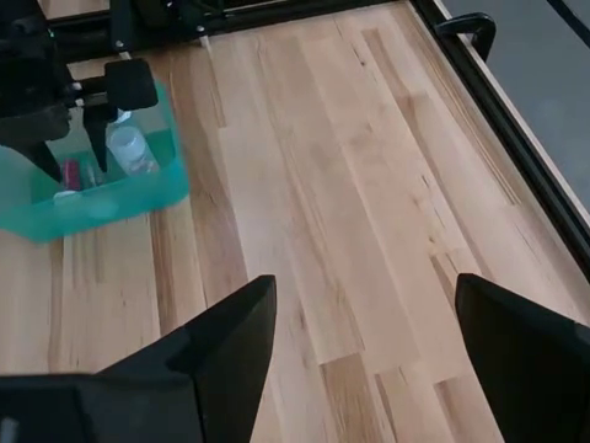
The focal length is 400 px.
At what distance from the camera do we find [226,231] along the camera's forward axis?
418 mm

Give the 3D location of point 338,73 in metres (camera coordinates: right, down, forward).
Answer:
(0.058, -0.193, 0.514)

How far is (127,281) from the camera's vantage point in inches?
15.79

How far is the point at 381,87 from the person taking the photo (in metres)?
0.50

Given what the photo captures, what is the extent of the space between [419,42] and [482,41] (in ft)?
0.27

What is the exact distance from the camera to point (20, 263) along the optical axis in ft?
1.38

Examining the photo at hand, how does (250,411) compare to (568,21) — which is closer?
(250,411)

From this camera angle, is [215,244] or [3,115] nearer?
[3,115]

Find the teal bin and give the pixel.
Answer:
(74, 185)

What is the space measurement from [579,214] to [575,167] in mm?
1263

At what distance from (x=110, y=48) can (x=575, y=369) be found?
62.2 cm

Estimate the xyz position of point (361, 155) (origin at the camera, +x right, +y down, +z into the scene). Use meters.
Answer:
(0.077, -0.075, 0.450)

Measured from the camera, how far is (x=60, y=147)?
1.516 ft

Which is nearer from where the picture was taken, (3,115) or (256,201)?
(3,115)

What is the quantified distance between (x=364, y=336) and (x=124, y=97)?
0.947ft

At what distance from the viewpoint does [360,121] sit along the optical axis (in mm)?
474

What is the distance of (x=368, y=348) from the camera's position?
350 millimetres

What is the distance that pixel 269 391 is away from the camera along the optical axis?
0.34 metres
